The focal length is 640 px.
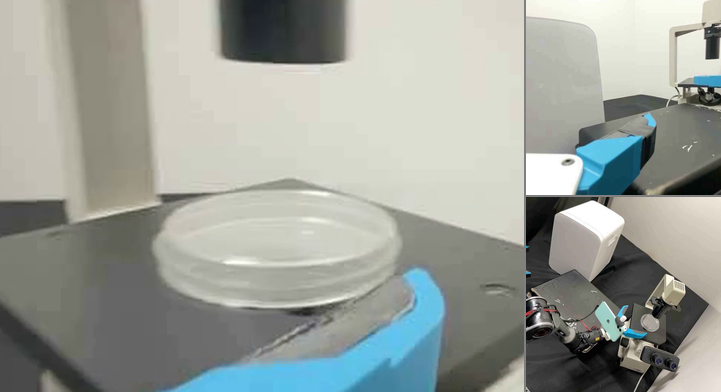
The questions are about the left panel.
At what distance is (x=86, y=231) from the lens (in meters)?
0.288

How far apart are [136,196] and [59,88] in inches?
2.61

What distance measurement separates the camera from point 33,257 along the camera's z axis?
0.262 meters

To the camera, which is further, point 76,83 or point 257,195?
point 76,83

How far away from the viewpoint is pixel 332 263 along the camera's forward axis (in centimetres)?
21.8

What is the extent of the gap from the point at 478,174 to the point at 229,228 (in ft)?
1.721

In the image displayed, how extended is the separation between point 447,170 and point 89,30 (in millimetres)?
512

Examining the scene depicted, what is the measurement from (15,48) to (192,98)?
0.802 feet

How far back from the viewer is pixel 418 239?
0.924 ft

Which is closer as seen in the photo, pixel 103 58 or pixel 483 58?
pixel 103 58

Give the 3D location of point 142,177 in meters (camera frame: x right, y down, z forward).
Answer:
(-0.063, -0.010, 0.357)

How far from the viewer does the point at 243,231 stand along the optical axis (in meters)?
0.249

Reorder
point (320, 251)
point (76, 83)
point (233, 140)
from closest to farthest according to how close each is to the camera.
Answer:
point (320, 251), point (76, 83), point (233, 140)

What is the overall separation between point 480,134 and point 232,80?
39.7 cm

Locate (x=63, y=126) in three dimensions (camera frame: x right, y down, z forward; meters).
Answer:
(-0.097, -0.035, 0.340)

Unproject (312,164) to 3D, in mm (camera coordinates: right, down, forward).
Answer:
(70, -44, 890)

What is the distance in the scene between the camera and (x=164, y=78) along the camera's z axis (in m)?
1.011

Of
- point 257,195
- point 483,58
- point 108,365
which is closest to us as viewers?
point 108,365

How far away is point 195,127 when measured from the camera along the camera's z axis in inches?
40.33

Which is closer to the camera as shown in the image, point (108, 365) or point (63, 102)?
point (108, 365)

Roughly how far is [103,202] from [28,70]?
2.259 ft

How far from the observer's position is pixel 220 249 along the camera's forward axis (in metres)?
0.233

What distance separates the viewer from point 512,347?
19.9 centimetres
